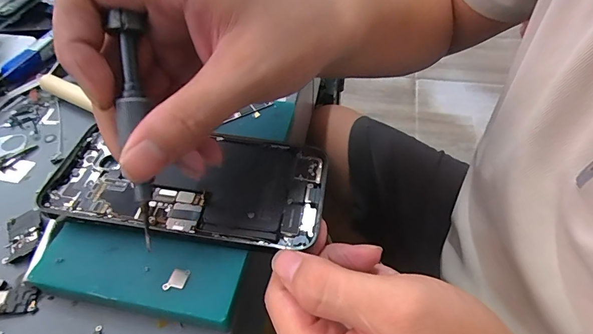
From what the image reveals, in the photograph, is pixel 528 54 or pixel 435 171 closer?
pixel 528 54

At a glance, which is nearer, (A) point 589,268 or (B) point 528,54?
(A) point 589,268

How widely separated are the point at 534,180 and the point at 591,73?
68mm

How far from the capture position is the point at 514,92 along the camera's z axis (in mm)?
279

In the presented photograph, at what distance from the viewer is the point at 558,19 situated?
0.245 metres

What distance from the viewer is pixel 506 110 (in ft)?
0.944

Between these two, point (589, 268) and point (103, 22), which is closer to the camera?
point (103, 22)

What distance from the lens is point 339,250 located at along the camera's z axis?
210 millimetres

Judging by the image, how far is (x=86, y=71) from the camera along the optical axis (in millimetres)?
152

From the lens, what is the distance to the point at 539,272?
8.82 inches

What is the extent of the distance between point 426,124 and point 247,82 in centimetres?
128.2

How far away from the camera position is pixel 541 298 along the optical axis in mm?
221

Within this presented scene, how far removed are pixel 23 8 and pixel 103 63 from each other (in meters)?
0.327

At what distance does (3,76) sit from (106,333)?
262mm

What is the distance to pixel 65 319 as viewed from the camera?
7.54 inches

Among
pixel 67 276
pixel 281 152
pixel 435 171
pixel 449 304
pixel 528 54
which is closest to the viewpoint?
pixel 449 304

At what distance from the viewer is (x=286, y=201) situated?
0.213 m

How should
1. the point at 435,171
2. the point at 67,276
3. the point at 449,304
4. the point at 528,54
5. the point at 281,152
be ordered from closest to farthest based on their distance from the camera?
1. the point at 449,304
2. the point at 67,276
3. the point at 281,152
4. the point at 528,54
5. the point at 435,171

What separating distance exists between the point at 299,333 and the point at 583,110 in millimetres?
200

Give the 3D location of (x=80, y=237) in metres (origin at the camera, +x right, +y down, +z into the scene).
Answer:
(-0.119, 0.039, 0.203)

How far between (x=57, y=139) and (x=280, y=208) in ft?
0.636

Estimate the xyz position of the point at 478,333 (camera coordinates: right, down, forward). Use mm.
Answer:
(73, 67, 148)

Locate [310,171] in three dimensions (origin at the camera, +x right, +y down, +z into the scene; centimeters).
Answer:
(0.8, 0.3, 22.7)
